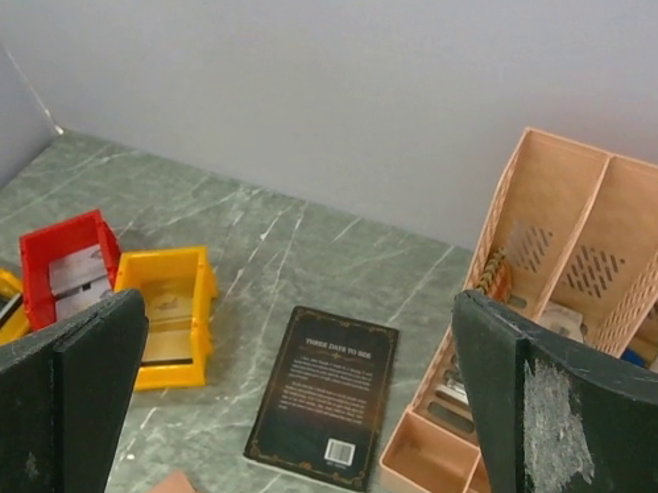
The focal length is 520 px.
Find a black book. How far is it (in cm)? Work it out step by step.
Location: (318, 419)
Opposite edges: (304, 475), (346, 318)
Apparent size = √((346 - 304)² + (475 - 318)²) = 163 px
Physical size ≈ 20.2 cm
Distance from the camera = focal length · physical size / apparent size = 520 · 20.2 / 163 = 64.4 cm
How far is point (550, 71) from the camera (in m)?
0.506
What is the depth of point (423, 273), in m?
0.749
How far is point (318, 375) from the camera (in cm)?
65.4
